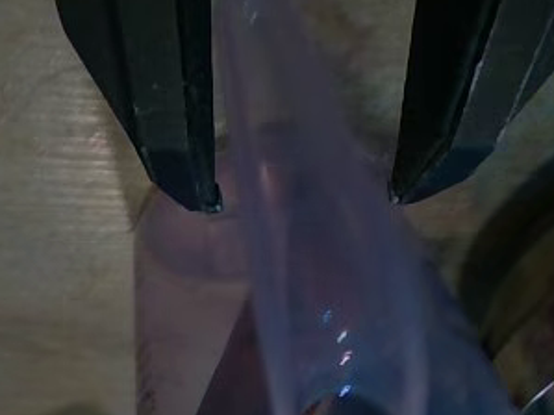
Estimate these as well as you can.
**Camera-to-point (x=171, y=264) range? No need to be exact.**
19 cm from the camera.

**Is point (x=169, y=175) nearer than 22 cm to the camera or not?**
yep

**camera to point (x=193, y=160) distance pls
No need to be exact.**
Maybe 10 cm.

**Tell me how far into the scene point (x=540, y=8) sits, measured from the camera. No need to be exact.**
Roughly 8 cm from the viewpoint.

